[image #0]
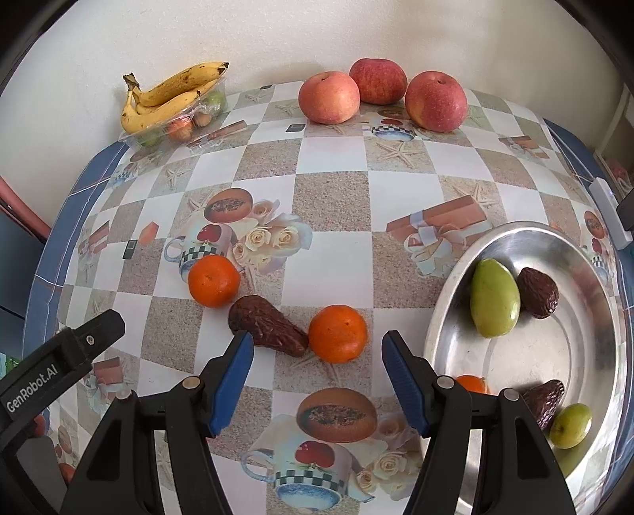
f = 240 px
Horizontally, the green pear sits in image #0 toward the right.
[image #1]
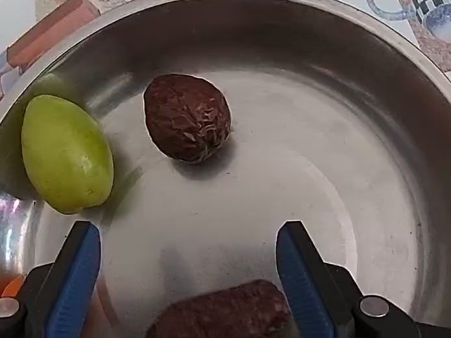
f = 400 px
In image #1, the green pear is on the left.
